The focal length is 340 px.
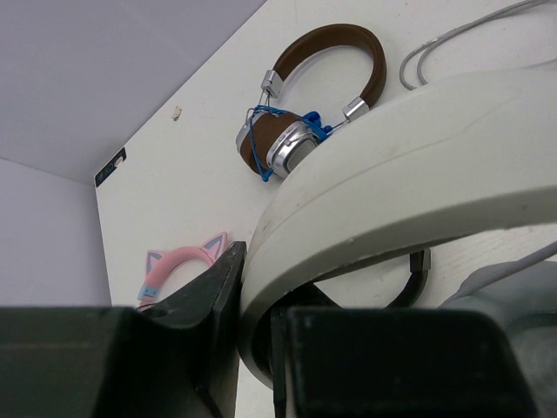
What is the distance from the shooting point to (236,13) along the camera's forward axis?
57.7 centimetres

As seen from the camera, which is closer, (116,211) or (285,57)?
(285,57)

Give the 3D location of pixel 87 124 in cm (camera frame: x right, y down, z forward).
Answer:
(-35.3, -16.9, 64.8)

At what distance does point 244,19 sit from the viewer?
0.591 m

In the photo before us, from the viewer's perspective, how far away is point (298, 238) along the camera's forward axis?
3.04 inches

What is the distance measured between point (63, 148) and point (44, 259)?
22.4cm

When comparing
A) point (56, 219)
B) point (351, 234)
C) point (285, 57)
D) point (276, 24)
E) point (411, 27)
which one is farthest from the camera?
point (56, 219)

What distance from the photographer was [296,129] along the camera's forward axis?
0.394 meters

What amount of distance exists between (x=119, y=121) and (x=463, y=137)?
0.716 meters

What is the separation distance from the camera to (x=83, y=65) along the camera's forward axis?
0.557 meters

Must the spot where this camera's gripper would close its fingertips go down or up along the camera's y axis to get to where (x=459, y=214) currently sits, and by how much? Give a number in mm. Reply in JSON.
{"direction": "up", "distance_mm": 16}

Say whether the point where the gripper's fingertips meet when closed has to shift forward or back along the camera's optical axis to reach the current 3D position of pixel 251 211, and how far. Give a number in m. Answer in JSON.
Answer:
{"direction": "forward", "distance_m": 0.335}

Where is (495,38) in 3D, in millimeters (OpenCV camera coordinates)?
(236, -183, 356)

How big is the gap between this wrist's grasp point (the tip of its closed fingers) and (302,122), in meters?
0.283

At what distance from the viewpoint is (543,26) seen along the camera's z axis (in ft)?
1.097

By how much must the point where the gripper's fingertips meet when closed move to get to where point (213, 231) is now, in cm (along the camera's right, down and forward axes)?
(-8.2, 1.2, 36.5)

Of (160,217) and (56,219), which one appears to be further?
(56,219)

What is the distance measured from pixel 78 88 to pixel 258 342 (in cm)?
63.8

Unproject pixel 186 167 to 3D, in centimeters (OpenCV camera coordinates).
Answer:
(-14.6, -7.6, 58.5)

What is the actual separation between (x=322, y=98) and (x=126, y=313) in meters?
0.461

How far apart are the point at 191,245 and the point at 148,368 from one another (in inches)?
19.75

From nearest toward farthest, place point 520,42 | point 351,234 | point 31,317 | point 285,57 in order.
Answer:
point 31,317
point 351,234
point 520,42
point 285,57

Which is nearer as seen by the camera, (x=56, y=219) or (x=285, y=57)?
(x=285, y=57)

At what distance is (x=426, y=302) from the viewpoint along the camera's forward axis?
1.095 feet

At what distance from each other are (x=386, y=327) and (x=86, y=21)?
629 mm

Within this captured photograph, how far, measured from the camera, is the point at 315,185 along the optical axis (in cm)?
8.0

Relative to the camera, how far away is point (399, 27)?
0.422m
